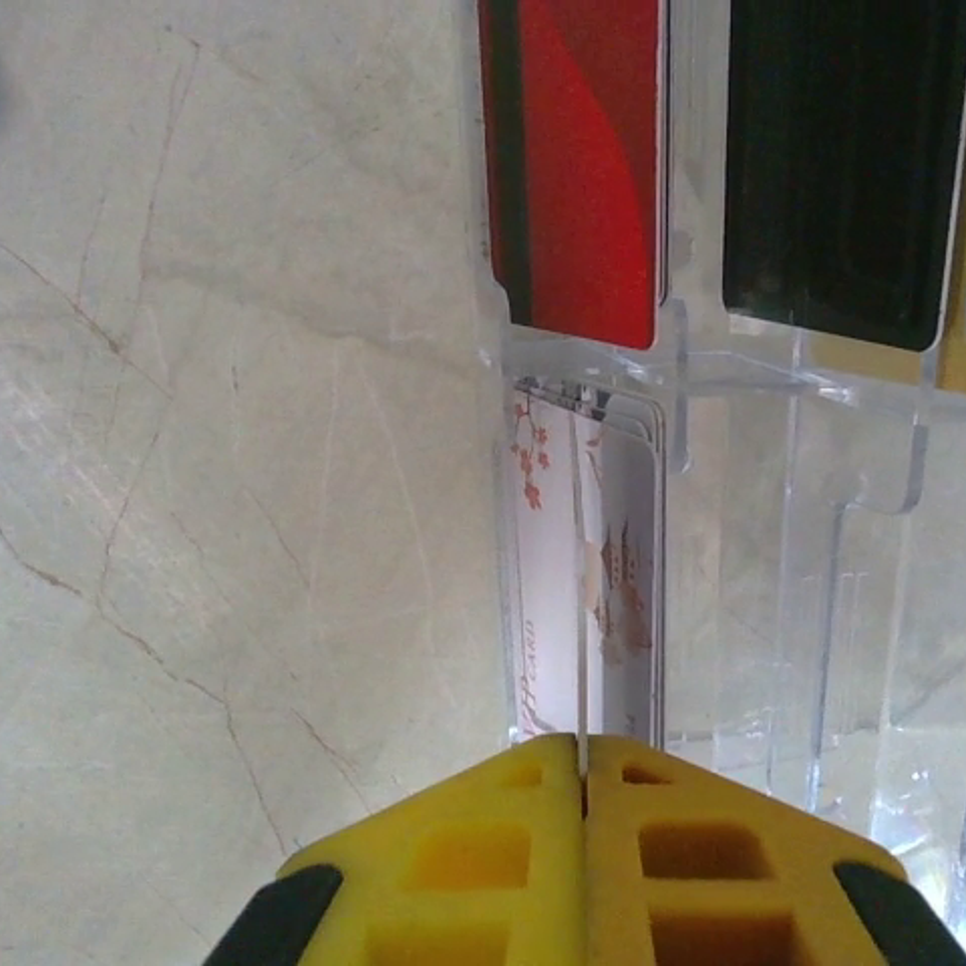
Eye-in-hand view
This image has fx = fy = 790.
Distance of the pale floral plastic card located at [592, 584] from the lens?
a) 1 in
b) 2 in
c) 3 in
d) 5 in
d
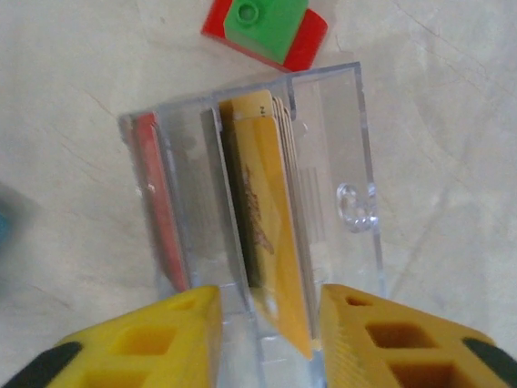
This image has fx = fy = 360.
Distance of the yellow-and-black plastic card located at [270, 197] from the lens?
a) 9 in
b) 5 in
b
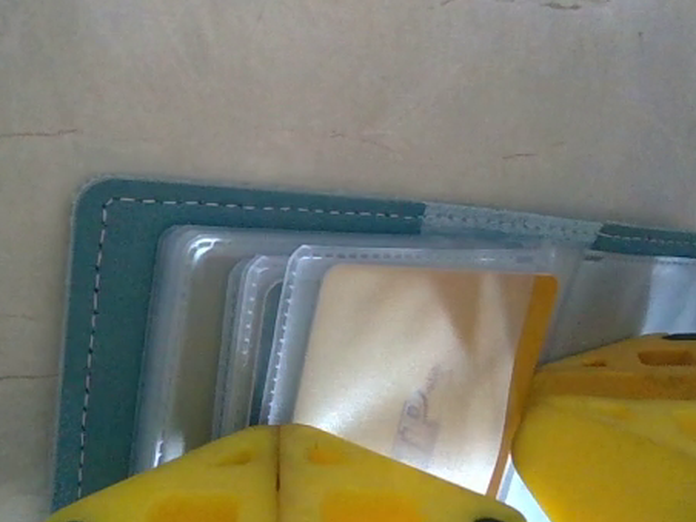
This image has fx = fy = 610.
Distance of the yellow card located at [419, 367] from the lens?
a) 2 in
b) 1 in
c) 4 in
c
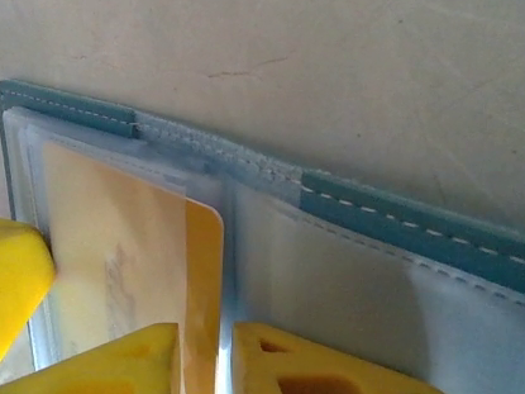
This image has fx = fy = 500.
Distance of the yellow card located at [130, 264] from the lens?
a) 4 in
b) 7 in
a
